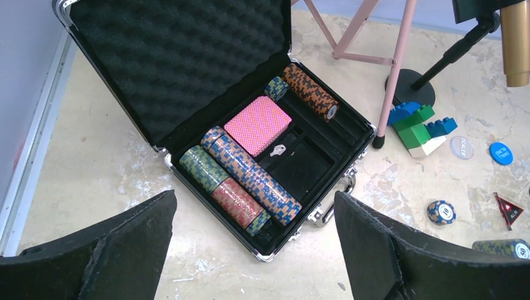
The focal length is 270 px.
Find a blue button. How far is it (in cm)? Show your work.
Pixel: (501, 154)
Endpoints: (492, 144), (510, 162)
Span in the image = sqrt((510 - 492)^2 + (162 - 144)^2) = 25 px
Real span: about 4.9 cm
Depth = focal length * real span / span in the image = 270 * 4.9 / 25 = 52.9 cm
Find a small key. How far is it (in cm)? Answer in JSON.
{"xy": [279, 150], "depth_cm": 44.9}
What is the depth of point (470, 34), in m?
0.421
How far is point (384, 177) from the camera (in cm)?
48.0
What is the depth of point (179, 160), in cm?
38.3
